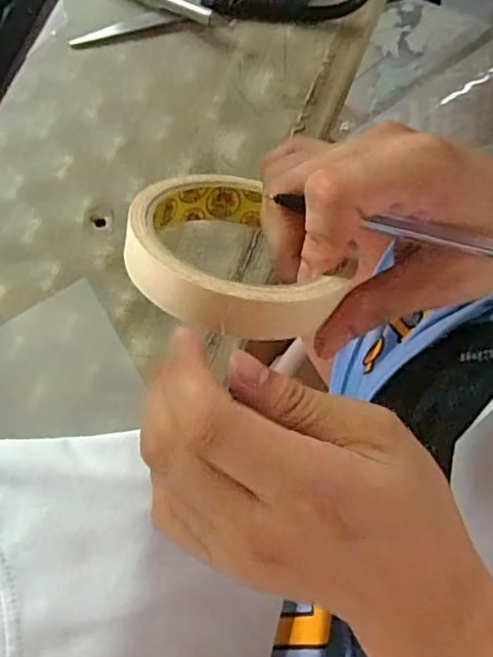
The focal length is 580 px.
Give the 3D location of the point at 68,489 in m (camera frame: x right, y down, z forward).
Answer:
(-0.084, 0.075, 0.257)

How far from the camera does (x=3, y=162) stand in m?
0.340

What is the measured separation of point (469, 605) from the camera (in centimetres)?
21.1

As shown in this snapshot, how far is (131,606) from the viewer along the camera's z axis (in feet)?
0.824

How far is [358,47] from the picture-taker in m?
0.381

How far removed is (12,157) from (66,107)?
47 millimetres

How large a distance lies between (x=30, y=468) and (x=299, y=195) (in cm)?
17.0

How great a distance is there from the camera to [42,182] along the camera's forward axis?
0.338 m

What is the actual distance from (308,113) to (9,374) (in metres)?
0.231

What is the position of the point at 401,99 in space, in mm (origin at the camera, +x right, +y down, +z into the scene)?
(271, -423, 1173)

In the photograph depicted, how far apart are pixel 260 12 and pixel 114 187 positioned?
0.471 feet

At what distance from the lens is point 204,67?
36.3 centimetres

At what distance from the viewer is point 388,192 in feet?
0.712

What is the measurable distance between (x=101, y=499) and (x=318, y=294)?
13.5 centimetres

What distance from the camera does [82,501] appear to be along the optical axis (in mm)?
256

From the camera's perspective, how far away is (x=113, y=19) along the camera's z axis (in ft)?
1.220

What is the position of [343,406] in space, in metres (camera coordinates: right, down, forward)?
(0.031, 0.028, 0.211)

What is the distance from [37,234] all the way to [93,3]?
0.545ft
